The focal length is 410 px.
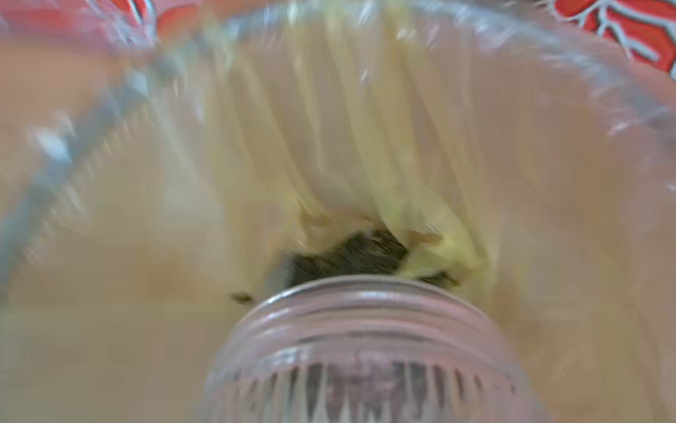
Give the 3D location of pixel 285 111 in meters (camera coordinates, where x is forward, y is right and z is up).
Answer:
(0.182, -0.022, 0.040)

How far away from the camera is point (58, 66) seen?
1.541 feet

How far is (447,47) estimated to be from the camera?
0.15 m

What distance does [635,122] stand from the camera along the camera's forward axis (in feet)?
0.39

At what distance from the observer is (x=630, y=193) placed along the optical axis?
126mm

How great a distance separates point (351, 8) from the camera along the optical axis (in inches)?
5.82

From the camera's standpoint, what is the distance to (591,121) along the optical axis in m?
0.13

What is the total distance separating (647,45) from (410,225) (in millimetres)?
271

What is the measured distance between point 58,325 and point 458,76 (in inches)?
6.26

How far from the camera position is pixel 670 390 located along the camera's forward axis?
11.3 centimetres

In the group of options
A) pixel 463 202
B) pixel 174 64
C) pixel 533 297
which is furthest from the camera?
pixel 533 297

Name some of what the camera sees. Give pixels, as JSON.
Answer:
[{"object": "clear lidless jar", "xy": [368, 414]}]

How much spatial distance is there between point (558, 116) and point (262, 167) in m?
0.13

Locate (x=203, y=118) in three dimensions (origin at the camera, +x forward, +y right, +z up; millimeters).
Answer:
(160, -49, 32)

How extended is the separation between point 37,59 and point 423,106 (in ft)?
1.57

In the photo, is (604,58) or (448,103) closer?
(604,58)

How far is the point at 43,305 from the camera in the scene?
0.448ft

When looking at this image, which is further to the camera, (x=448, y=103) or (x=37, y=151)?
(x=448, y=103)
